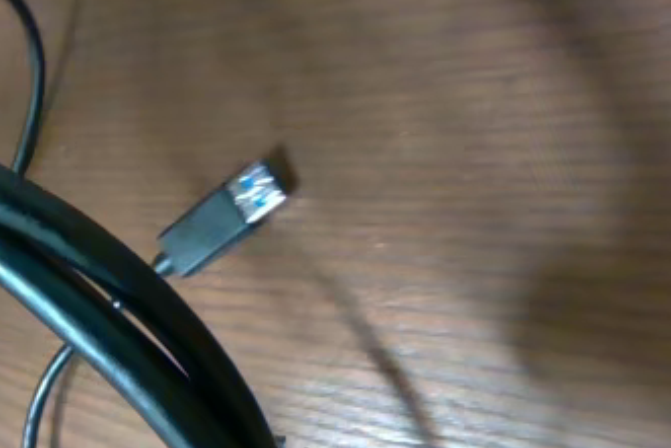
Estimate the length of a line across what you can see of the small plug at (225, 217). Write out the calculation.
True span ≈ 1.6 cm
Edge pixels: (209, 195), (242, 239)
Span in the image = √((242 − 209)² + (239 − 195)²) = 55 px
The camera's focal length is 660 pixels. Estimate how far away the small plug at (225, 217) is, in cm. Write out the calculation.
Depth = focal length × true span / span in the image = 660 × 1.6 / 55 = 19.2 cm
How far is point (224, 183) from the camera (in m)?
0.182
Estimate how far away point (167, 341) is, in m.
0.075
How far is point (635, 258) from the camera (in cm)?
13.4
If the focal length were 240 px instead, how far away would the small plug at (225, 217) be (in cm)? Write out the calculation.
Depth = focal length × true span / span in the image = 240 × 1.6 / 55 = 7.0 cm
